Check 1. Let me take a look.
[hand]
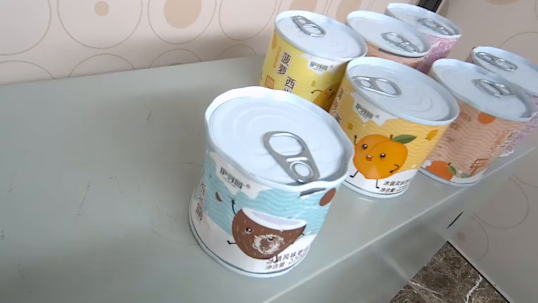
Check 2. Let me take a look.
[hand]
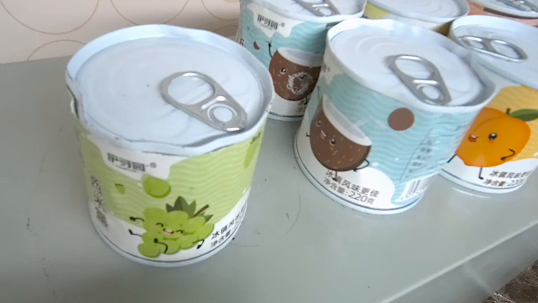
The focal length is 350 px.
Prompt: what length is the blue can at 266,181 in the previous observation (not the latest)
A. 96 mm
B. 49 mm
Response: A

